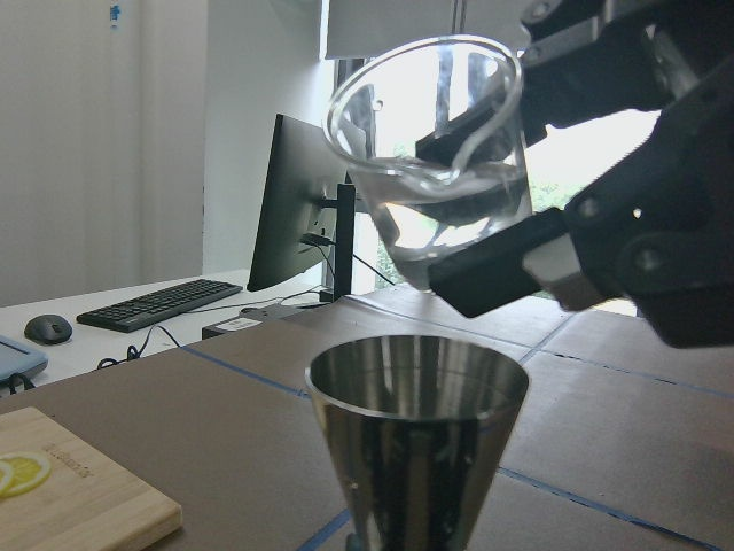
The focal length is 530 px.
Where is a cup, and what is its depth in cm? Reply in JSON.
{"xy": [424, 126], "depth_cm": 13.8}
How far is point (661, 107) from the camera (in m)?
0.145
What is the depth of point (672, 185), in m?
0.104
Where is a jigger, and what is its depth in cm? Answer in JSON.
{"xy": [419, 473], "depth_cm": 16.7}
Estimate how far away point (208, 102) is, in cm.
221.2
